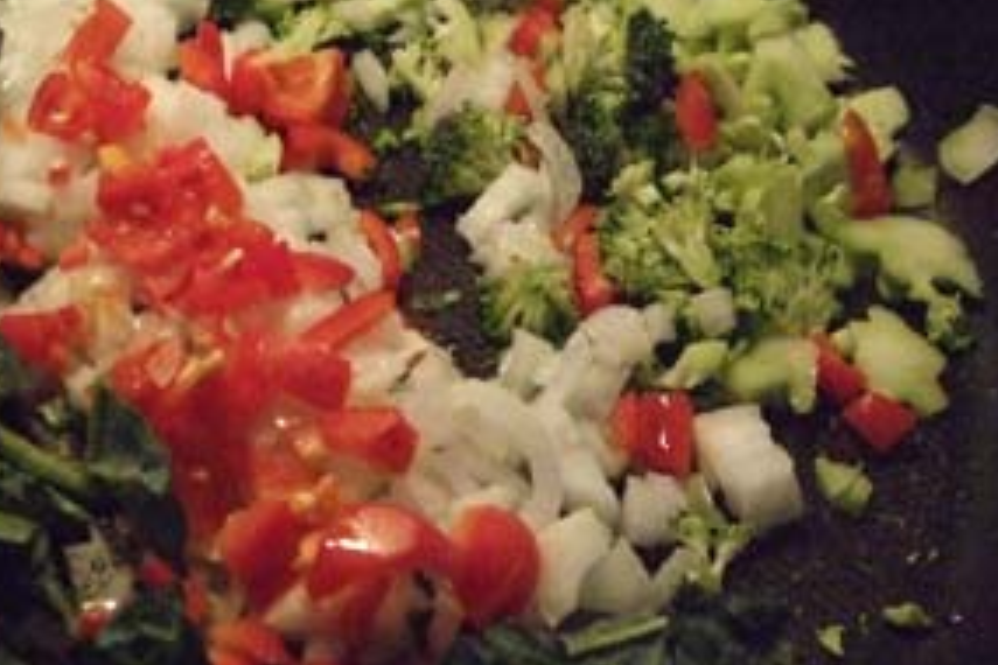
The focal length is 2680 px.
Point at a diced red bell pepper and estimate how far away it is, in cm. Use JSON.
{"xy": [376, 551], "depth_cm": 48.9}
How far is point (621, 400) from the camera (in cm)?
53.9
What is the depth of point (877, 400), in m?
0.54
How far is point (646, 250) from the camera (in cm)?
55.1
